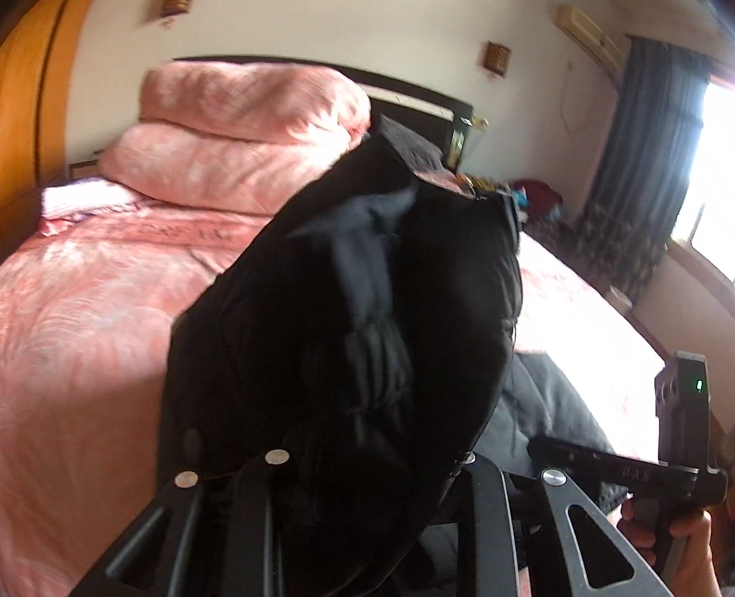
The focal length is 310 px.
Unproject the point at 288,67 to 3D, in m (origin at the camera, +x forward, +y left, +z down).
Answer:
(0.532, 0.178, -0.533)

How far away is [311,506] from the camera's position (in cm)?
7.0

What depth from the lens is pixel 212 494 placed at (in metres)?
0.063

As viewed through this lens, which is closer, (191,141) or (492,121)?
(191,141)

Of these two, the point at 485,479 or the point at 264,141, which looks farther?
the point at 264,141

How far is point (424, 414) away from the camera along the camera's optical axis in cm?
8.3

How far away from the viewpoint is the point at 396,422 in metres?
0.084

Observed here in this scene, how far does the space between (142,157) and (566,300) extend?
3.451ft

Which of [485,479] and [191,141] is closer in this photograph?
[485,479]

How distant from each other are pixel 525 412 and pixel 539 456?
0.060 meters

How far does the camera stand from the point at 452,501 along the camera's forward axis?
6.6 cm

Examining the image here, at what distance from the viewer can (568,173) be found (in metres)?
2.106

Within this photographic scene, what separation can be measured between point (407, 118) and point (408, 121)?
22 mm

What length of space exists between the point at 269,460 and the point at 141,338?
0.289 m

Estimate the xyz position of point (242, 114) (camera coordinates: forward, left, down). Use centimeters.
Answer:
(52.0, 26.1, -39.4)

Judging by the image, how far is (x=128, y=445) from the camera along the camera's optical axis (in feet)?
0.557

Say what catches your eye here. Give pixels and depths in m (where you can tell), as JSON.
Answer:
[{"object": "folded pink quilt", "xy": [235, 131], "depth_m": 0.540}, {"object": "pants", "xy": [360, 305]}, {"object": "dark curtain", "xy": [643, 156]}]

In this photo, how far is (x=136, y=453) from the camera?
0.167 m
